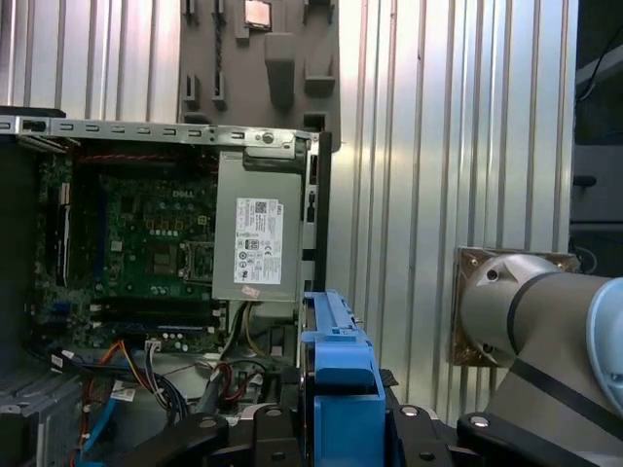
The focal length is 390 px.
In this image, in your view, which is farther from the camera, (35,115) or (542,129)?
(542,129)

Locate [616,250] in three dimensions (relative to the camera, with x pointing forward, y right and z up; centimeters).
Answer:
(133.7, 107.6, -3.9)

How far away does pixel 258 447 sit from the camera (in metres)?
0.093

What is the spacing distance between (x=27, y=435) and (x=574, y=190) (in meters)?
1.176

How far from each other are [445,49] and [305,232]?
0.363m

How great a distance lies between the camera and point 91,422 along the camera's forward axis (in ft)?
1.421

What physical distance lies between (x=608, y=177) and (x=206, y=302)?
1.062 meters

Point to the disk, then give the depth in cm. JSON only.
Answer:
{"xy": [336, 370], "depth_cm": 11.9}

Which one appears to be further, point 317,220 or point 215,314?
point 215,314

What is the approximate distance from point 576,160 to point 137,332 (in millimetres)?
1086

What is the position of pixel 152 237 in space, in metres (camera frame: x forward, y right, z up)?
(0.488, -0.200, 0.002)

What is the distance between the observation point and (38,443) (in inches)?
14.01

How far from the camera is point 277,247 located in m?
0.354

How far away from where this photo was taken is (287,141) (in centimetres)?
34.2

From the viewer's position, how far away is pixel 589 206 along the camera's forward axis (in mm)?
986

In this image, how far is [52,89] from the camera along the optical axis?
503mm

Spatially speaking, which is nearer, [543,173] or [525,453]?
[525,453]

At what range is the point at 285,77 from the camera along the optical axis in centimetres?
41.6
